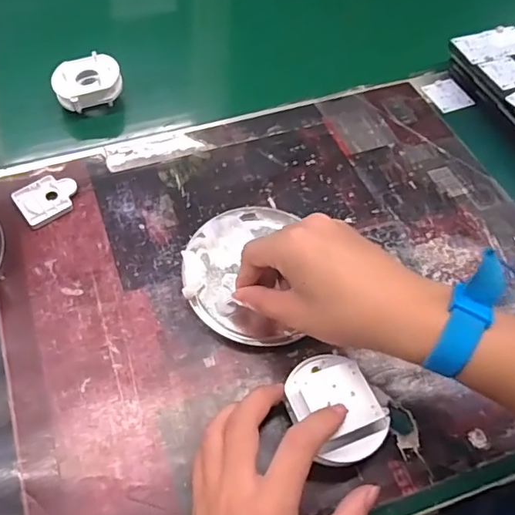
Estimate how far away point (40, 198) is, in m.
0.470
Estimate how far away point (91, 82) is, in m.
0.527
